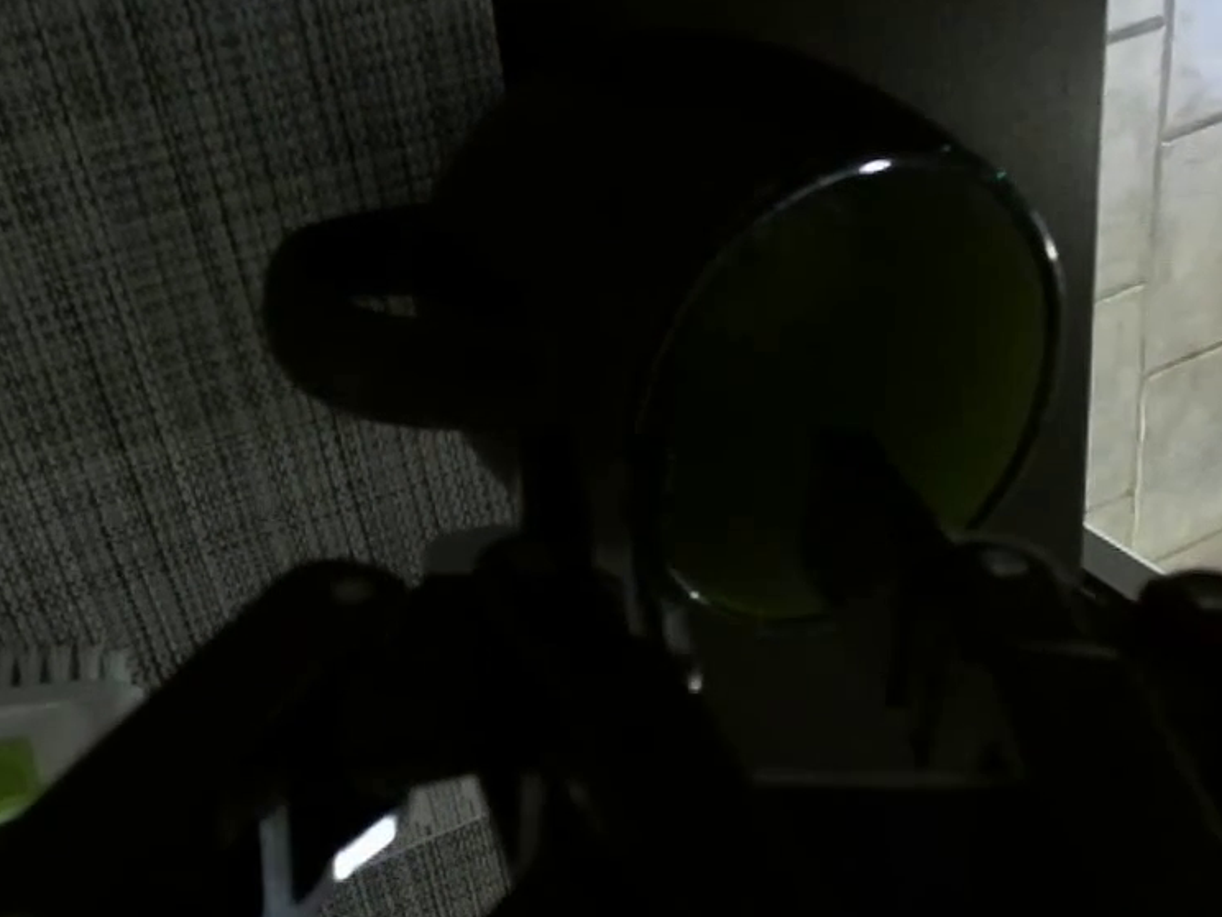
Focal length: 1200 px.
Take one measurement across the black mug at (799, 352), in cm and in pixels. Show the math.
Actual size ≈ 12.1 cm
Edges: (448, 166), (1016, 467)
Size in pixels = √((1016 − 448)² + (467 − 166)²) = 643 px
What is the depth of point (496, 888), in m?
0.359
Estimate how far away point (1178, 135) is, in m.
1.385
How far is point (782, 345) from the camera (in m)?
0.193
